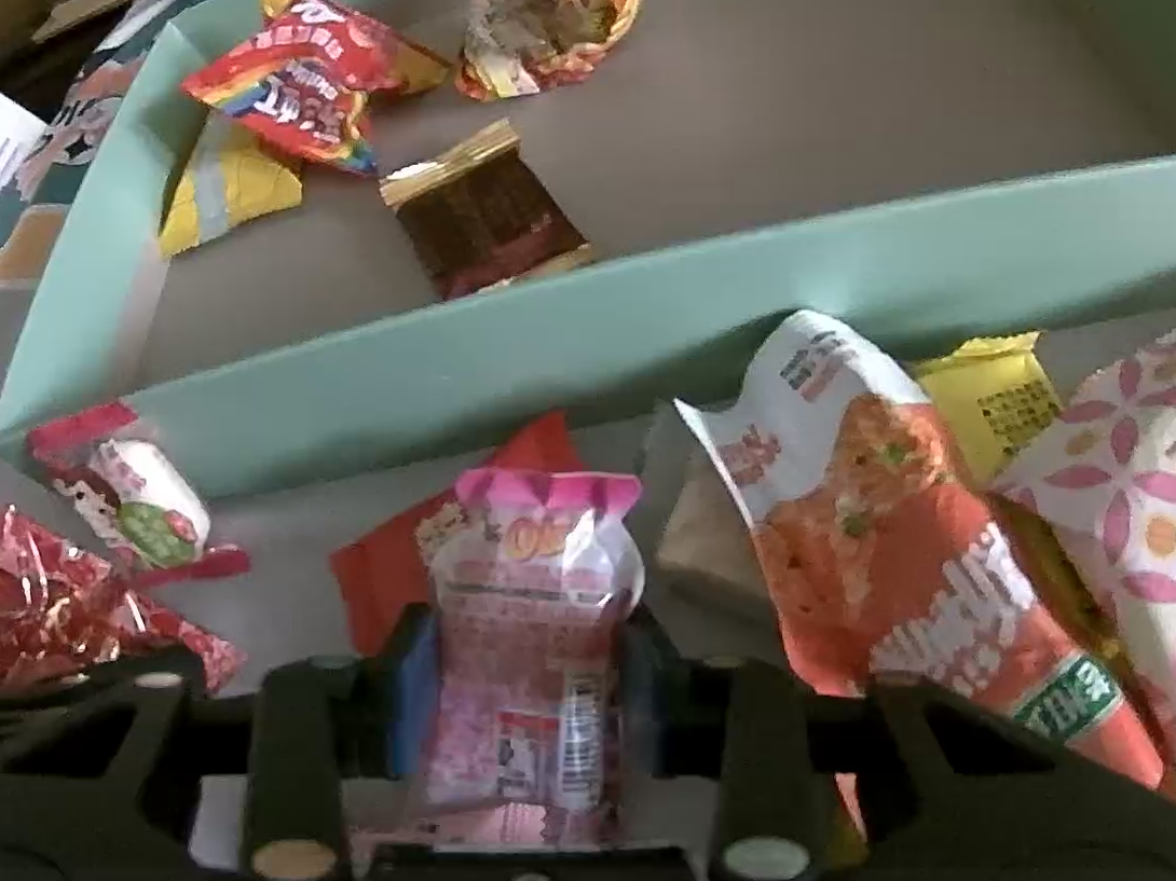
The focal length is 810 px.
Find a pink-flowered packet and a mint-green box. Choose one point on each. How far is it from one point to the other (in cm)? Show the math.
Pink-flowered packet: pixel (535, 584), depth ≈ 13.5 cm
Mint-green box: pixel (996, 248), depth ≈ 15.2 cm
Difference in the image plane ≈ 12.1 cm
Depth difference = 15.2 - 13.5 = 1.7 cm
Total distance = √(difference in the image plane² + depth difference²) = √(12.1² + 1.7²) = 12.2 cm
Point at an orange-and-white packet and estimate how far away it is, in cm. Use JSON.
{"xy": [888, 565], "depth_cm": 13.7}
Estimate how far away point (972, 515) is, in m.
0.13
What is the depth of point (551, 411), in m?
0.20
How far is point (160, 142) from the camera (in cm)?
31.4
